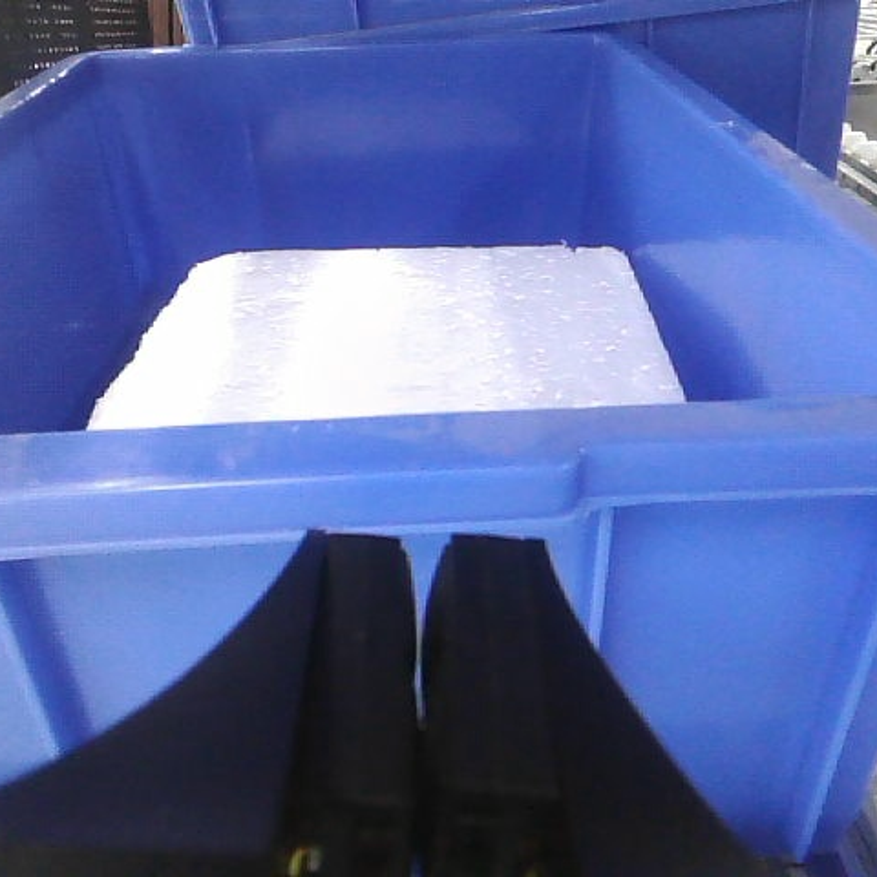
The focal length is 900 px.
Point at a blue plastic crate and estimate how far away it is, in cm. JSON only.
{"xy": [759, 539], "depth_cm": 20.9}
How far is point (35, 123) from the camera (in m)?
0.482
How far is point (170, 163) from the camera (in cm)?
62.3
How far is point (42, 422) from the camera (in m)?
0.455
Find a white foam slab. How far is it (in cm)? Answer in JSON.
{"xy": [284, 333], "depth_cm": 43.1}
